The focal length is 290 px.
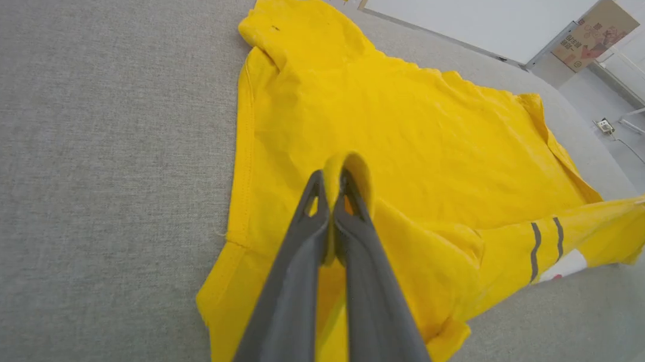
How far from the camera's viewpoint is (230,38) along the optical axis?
9.36 inches

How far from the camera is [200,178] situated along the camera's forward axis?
174 millimetres

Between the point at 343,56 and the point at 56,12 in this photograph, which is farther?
the point at 343,56

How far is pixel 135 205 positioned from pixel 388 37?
35.0cm

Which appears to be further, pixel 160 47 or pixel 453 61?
pixel 453 61

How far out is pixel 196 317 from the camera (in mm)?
147

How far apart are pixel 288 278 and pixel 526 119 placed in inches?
17.56

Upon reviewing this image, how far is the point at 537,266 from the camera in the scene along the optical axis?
9.20 inches

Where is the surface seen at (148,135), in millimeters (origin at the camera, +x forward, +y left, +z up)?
(172, 105, 28)

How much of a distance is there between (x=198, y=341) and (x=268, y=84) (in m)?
0.167

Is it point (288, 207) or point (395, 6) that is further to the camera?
point (395, 6)

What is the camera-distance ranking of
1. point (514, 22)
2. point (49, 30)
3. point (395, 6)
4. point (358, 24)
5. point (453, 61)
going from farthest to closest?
point (514, 22), point (395, 6), point (453, 61), point (358, 24), point (49, 30)

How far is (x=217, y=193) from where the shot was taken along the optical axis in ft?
0.572

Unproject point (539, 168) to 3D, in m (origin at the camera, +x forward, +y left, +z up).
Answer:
(0.337, -0.254, 0.014)

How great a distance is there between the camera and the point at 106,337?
0.130 metres

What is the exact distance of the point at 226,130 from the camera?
194 mm

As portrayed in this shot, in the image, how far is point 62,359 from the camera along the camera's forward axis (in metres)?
0.121

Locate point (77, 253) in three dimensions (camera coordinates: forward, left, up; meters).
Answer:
(0.137, 0.116, -0.035)

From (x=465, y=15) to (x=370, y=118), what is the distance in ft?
4.098

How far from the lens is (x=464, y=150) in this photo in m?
0.290

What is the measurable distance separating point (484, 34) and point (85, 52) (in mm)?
1537

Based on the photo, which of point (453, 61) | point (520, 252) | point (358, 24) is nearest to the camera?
point (520, 252)

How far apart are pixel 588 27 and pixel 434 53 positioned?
260.0 cm
